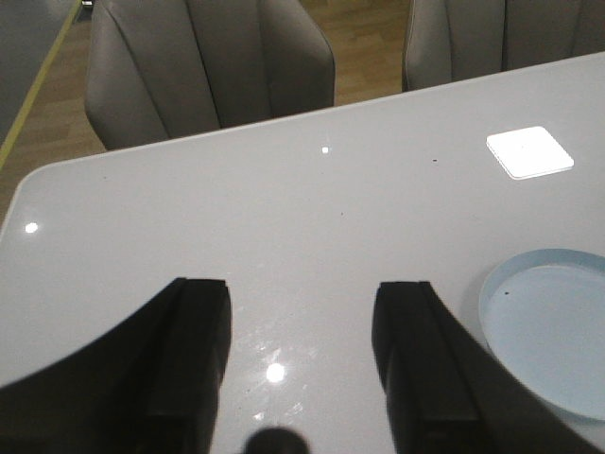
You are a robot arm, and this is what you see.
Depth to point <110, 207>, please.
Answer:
The z-distance from the camera to point <110, 207> is 68.1 cm.
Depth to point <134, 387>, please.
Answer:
The z-distance from the camera to point <134, 387> is 7.7 cm.
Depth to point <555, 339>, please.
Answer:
The z-distance from the camera to point <555, 339> is 46.0 cm.
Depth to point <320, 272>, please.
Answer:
The z-distance from the camera to point <320, 272> is 55.2 cm.
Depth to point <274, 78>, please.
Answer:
The z-distance from the camera to point <274, 78> is 100.4 cm.
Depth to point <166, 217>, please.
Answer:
The z-distance from the camera to point <166, 217> is 65.3 cm.
